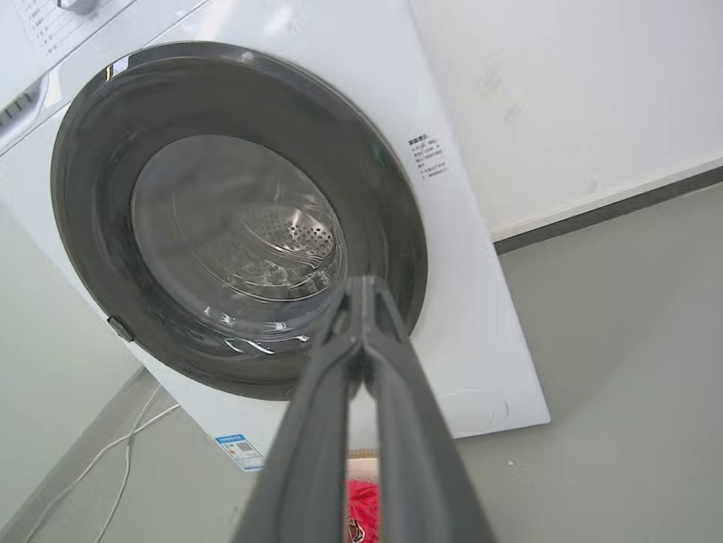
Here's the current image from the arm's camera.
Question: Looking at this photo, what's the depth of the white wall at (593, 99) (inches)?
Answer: 33.7 in.

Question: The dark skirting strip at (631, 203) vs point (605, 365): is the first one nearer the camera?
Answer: No.

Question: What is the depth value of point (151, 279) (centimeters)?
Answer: 54.6 cm.

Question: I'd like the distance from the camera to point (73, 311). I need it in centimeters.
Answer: 122.6 cm.

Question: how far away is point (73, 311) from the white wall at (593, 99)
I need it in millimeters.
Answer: 1640 mm.

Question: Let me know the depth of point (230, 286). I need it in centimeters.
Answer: 59.7 cm.

